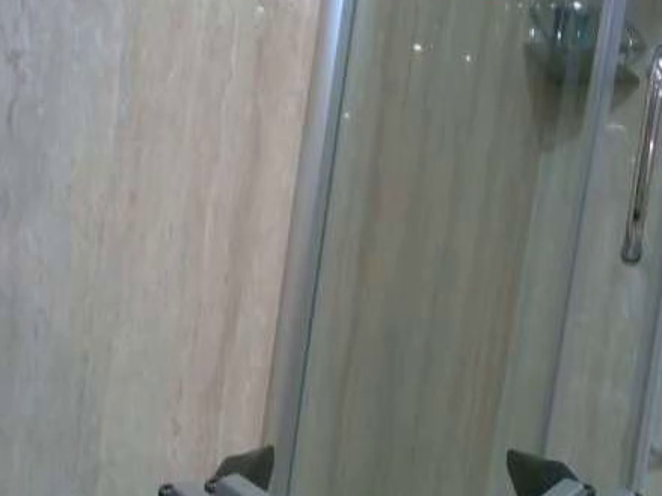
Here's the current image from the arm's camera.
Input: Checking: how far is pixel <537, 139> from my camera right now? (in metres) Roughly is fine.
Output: About 0.52 metres.
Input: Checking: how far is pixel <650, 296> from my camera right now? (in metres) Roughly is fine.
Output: About 0.44 metres.
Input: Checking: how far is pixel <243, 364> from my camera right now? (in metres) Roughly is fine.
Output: About 0.68 metres.
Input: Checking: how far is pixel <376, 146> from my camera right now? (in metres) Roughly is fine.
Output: About 0.66 metres.
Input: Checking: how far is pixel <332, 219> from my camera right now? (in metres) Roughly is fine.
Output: About 0.69 metres.
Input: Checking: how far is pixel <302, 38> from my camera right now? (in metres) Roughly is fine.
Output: About 0.70 metres.
